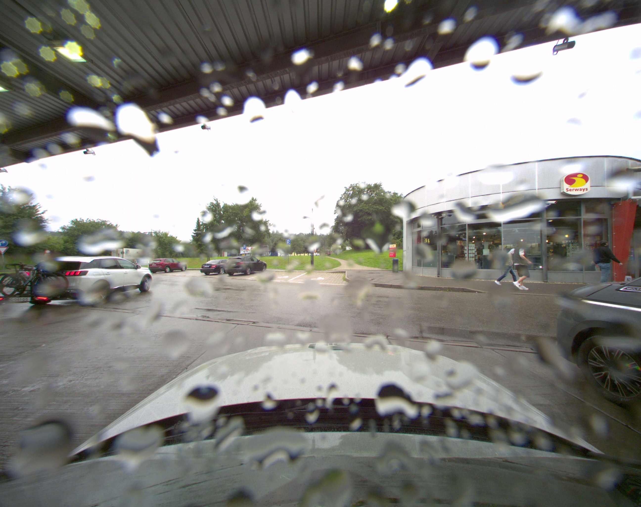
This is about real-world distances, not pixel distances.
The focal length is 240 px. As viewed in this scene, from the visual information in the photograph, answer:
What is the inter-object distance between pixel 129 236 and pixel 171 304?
92.9 metres

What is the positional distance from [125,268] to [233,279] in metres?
7.50

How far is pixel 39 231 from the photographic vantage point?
45.6 m

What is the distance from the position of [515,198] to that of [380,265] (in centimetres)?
1544

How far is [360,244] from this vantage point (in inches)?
1841

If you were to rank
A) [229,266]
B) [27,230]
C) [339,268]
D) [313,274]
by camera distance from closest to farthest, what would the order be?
[313,274] → [229,266] → [339,268] → [27,230]

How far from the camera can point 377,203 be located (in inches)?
1711

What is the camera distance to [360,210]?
43.9m

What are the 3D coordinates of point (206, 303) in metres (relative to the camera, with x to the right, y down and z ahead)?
(-3.94, 1.68, 7.95)

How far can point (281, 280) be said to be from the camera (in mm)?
15655

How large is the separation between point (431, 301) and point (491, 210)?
8726mm

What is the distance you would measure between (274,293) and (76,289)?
20.1 ft

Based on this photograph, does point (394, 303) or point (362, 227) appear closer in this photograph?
point (394, 303)

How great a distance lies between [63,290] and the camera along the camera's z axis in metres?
7.28

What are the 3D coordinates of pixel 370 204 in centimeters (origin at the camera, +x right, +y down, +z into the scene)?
(767, -796, 4064)

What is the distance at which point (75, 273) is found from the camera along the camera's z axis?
7447mm

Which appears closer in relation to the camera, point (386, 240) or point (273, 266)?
point (273, 266)

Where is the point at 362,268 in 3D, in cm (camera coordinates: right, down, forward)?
(327, 141, 2100)

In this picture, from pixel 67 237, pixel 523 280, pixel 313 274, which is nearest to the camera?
pixel 523 280

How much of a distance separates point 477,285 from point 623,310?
8.65 metres

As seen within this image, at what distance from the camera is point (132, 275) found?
9.82 m

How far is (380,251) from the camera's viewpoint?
3702 centimetres
